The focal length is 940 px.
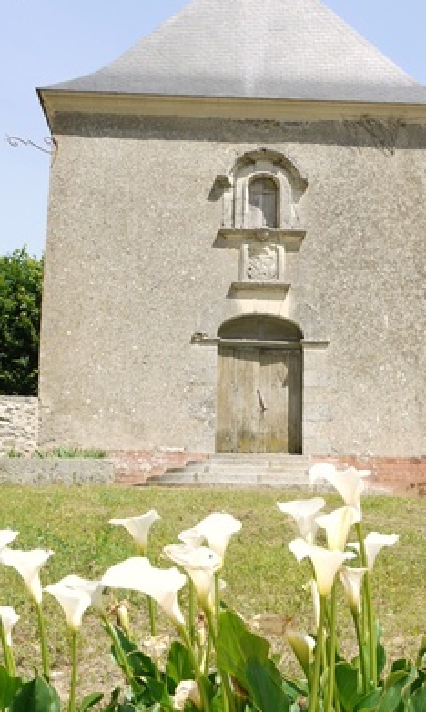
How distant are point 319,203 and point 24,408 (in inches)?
233

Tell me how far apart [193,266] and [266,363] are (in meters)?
2.01

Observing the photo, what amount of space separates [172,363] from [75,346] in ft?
5.19

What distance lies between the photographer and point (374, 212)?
51.8ft

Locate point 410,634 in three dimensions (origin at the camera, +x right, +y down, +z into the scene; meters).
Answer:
(1.01, 1.43, 4.81)

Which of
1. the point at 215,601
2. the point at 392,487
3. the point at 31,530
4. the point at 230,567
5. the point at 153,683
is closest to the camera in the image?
the point at 215,601

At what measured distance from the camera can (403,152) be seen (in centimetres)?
1601

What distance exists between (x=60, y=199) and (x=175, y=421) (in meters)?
4.21

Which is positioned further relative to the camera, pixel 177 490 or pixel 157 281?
pixel 157 281

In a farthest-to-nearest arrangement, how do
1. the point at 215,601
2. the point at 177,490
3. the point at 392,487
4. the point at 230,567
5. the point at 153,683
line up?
the point at 392,487
the point at 177,490
the point at 230,567
the point at 153,683
the point at 215,601

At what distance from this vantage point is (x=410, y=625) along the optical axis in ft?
16.4

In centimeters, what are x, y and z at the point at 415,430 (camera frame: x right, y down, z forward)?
(331, 122, 1525)

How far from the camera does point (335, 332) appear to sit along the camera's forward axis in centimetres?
1547

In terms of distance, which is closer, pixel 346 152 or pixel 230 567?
pixel 230 567

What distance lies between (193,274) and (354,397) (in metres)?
3.33

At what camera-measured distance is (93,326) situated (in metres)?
15.4

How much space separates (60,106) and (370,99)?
5.25 meters

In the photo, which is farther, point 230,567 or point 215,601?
point 230,567

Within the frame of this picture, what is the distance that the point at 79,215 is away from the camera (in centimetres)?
1575

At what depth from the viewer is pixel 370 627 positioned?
7.51 ft

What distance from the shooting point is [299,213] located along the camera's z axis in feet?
51.9

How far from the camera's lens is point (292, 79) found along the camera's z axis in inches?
645

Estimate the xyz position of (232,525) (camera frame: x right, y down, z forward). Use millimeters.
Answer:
(44, 383, 2134)
